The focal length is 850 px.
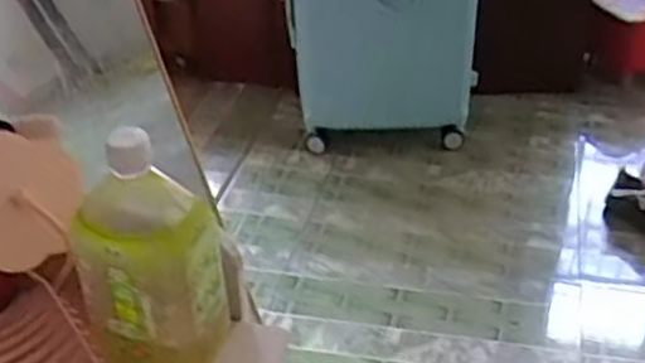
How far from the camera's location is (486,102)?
97.48 inches

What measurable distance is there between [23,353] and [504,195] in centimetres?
153.6

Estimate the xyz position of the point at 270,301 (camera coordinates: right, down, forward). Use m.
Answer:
(-0.103, 0.238, 1.680)

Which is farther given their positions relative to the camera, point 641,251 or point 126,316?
point 641,251

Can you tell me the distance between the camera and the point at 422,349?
159.4 cm

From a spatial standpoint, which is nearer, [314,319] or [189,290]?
[189,290]

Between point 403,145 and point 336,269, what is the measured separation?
54.9 centimetres

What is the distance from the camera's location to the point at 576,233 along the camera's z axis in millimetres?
1936

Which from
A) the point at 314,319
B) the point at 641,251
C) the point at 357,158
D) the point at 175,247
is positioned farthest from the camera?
the point at 357,158

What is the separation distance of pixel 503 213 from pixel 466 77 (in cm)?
37.8

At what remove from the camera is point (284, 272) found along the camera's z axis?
179.8 centimetres

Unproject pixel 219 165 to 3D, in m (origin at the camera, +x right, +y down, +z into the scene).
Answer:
(-0.245, -0.037, 2.051)

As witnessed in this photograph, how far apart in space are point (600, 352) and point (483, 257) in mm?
337

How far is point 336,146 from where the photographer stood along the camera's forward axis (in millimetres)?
2230

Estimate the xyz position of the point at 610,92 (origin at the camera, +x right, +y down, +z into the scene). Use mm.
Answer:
(848, -262, 2449)

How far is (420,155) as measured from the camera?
85.51 inches

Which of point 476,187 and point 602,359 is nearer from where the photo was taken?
point 602,359

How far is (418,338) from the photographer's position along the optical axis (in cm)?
161.6

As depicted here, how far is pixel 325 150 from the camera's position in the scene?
2230mm

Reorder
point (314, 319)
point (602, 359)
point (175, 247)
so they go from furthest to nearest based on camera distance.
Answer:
point (314, 319) > point (602, 359) > point (175, 247)

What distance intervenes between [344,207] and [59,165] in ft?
4.323

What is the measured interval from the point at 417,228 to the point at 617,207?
1.475ft

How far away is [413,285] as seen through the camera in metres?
1.726
